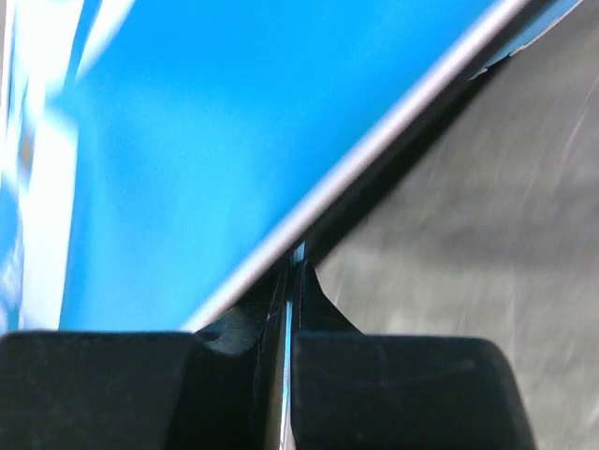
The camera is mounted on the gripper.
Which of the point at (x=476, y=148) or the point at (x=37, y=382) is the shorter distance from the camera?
the point at (x=37, y=382)
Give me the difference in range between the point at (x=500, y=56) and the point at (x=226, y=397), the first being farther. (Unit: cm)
around 10 centimeters
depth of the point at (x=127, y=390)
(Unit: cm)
around 3 centimeters
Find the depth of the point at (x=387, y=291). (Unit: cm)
around 19 centimeters
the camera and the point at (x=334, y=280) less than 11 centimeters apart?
no
